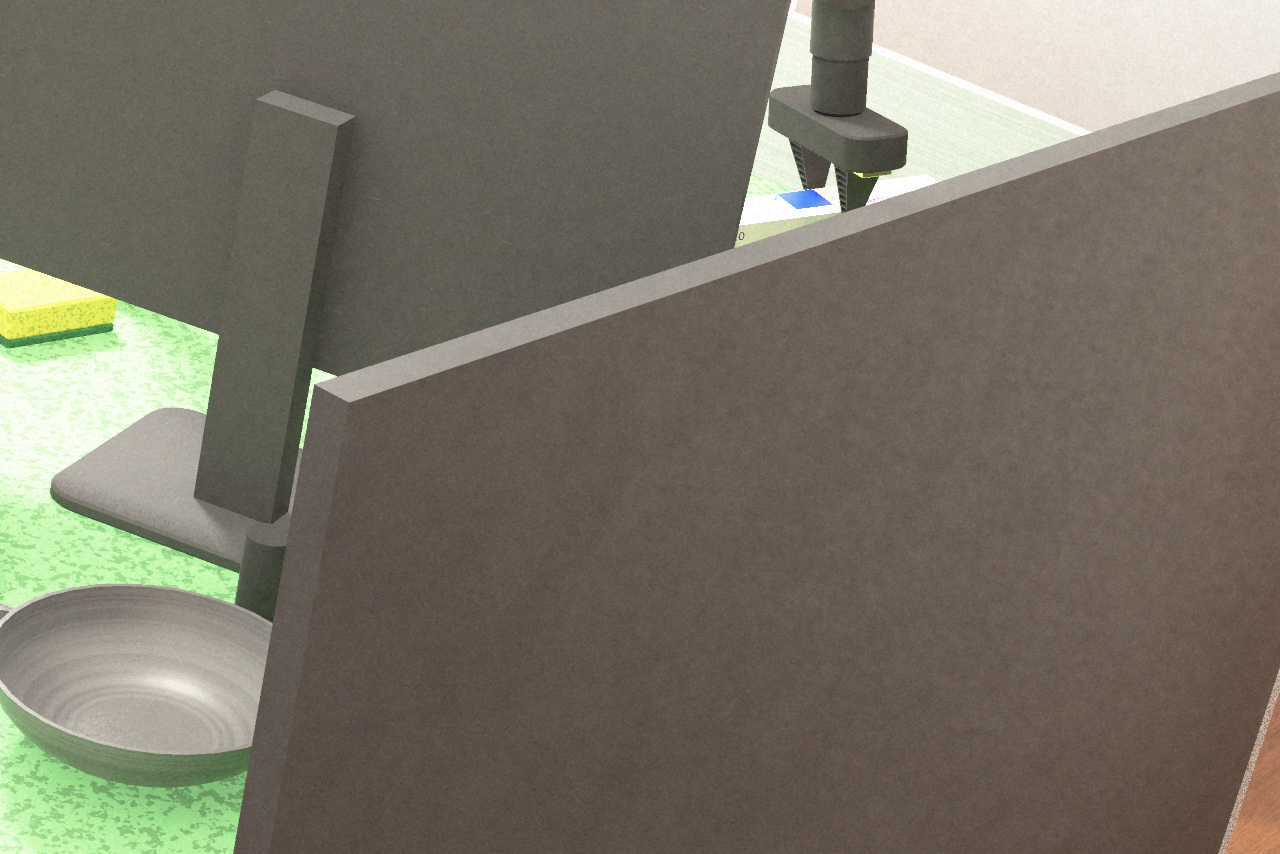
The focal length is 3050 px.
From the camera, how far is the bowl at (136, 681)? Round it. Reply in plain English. Maybe 1.7 metres.
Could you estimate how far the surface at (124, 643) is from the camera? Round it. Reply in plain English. Somewhere near 1.7 metres.
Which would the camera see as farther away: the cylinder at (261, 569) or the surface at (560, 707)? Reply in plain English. The more distant is the cylinder at (261, 569).
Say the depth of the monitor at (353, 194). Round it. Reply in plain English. Roughly 1.9 metres from the viewpoint.
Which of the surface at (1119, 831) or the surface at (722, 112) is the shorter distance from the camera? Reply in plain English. I'd say the surface at (722, 112).
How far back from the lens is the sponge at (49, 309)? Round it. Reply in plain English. Approximately 2.1 metres.
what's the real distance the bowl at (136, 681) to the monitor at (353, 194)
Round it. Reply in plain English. approx 0.3 metres
